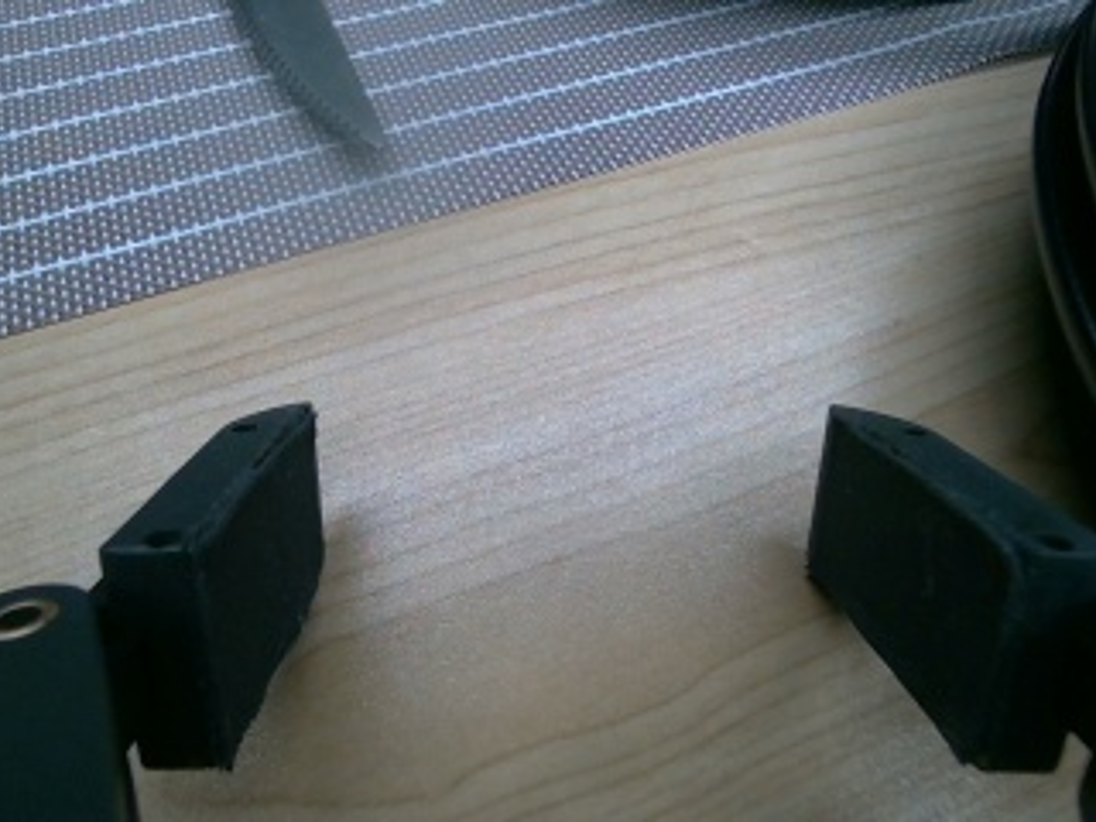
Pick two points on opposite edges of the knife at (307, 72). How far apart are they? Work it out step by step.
Actual size ~ 1.5 cm
Endpoints: (285, 84), (347, 54)
Apparent size = sqrt((347 - 285)**2 + (84 - 54)**2) = 69 px
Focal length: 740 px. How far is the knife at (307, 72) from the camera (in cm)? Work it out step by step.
Depth = focal length * actual size / apparent size = 740 * 1.5 / 69 = 16.1 cm
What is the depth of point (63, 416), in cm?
11.4
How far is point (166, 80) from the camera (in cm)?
15.3
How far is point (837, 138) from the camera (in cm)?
14.6
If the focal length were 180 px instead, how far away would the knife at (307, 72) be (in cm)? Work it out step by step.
Depth = focal length * actual size / apparent size = 180 * 1.5 / 69 = 3.9 cm
